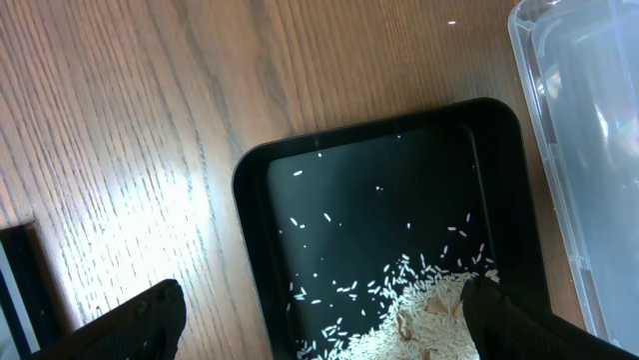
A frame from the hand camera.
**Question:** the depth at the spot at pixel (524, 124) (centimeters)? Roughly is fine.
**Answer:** 25 cm

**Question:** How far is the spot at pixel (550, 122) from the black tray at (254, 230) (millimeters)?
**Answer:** 237 mm

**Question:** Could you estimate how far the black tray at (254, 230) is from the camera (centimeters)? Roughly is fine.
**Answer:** 22 cm

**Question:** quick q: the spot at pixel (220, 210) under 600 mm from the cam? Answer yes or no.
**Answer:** yes

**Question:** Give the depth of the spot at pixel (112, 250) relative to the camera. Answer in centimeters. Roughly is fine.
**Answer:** 23 cm

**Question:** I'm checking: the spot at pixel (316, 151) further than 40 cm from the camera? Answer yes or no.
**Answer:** no

